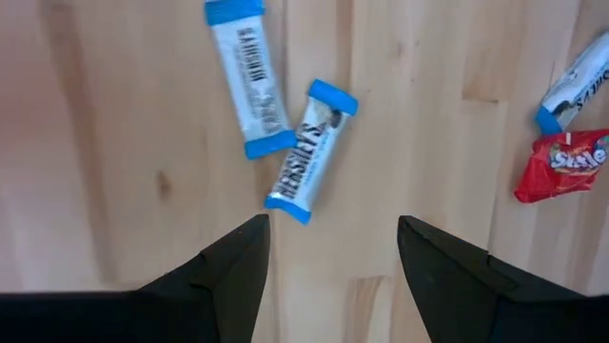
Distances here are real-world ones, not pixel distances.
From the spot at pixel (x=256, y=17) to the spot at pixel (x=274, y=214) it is 13 centimeters.
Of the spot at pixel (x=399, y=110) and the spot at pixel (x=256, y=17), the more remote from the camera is the spot at pixel (x=399, y=110).
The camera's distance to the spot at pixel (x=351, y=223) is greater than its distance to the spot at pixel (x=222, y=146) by 3 centimeters.
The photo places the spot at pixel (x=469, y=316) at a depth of 7 centimeters.
